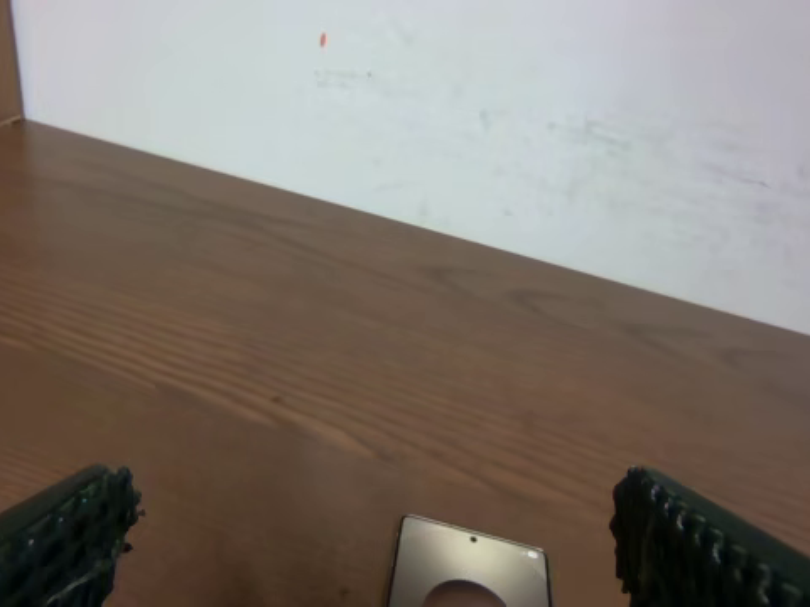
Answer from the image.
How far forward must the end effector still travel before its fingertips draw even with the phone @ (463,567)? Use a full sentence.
For the fingertips to be even with the phone @ (463,567), the arm must advance 11.0 cm.
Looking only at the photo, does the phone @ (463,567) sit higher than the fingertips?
No.
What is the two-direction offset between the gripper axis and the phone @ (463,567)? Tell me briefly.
Shift 4.3 cm to the right and 15.8 cm down.
